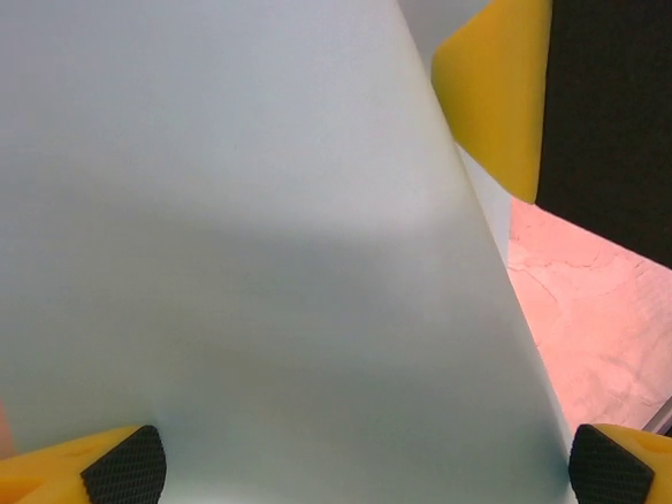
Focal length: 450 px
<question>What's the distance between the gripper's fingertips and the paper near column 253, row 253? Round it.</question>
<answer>5 cm</answer>
